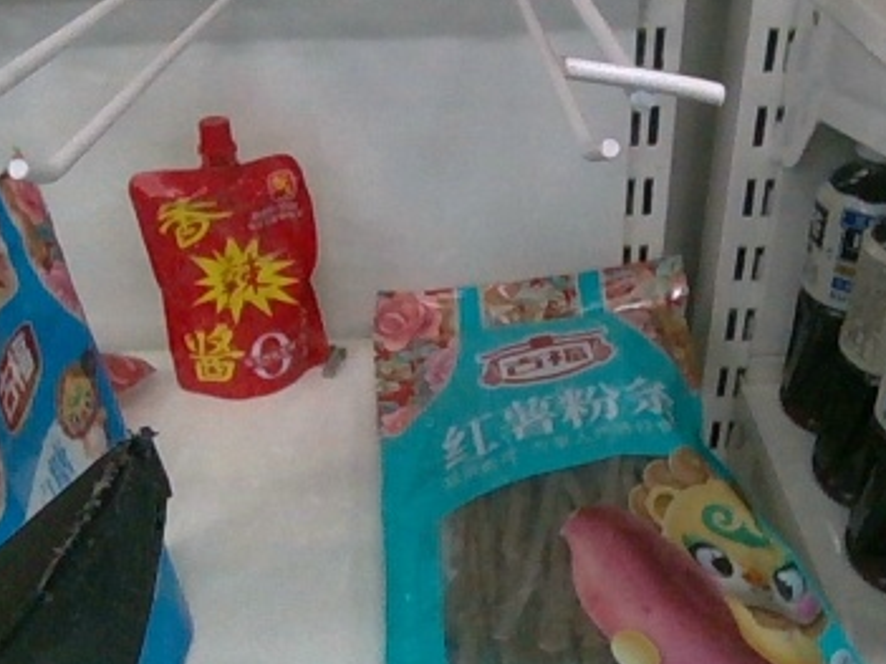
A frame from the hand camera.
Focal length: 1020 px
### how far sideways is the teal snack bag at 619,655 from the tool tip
4.7 centimetres right

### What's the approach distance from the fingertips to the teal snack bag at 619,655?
18.7 centimetres

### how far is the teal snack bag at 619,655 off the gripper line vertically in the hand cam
27.0 centimetres down

